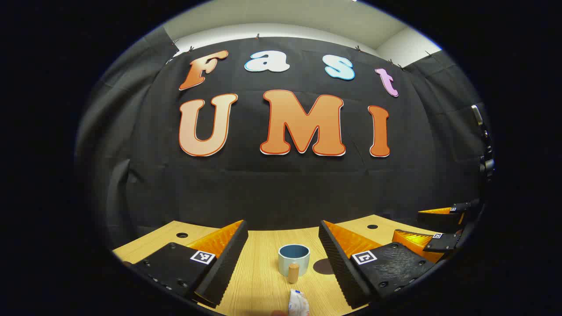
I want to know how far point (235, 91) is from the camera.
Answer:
0.579 m.
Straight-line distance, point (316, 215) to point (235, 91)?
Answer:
0.787 m.
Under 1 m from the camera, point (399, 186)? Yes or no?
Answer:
Yes.
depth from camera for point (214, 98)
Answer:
0.573 m.
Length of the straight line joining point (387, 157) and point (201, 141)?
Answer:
0.975 m.
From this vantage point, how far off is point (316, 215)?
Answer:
0.622 m.
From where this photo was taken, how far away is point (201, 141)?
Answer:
0.576 m.
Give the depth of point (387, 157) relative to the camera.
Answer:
0.626 m.
